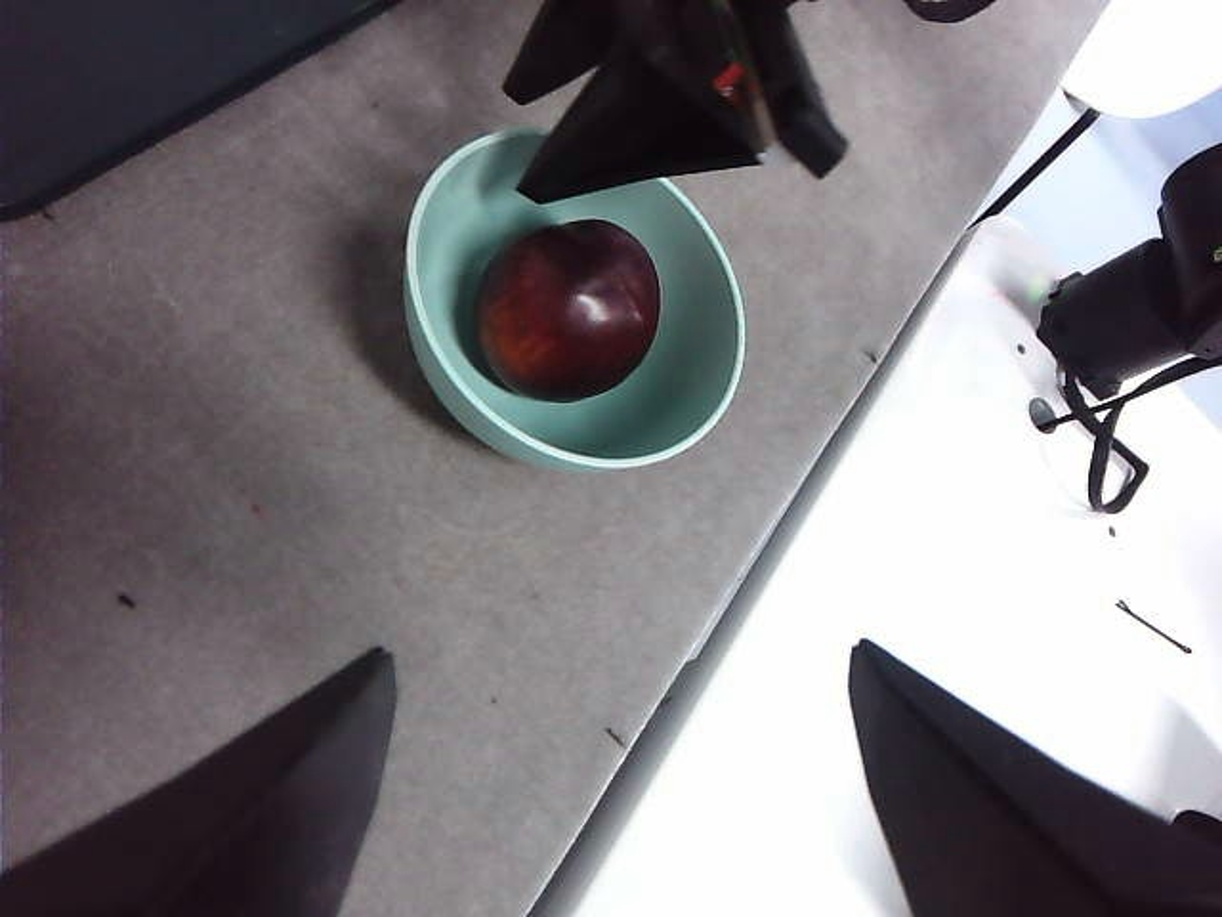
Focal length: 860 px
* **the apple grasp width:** 6.1 cm
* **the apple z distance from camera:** 27.4 cm
